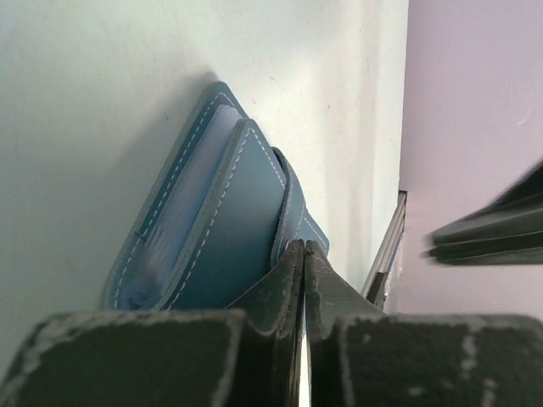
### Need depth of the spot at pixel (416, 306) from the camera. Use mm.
Roughly 718 mm.

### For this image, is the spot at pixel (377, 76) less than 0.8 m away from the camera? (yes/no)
Yes.

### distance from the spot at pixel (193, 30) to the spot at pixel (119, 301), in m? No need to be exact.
Roughly 0.08 m.

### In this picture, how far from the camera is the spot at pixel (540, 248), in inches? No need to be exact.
Roughly 4 in.

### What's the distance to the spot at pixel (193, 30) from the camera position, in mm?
Roughly 115 mm.

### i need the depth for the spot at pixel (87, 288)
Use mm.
Roughly 95 mm.

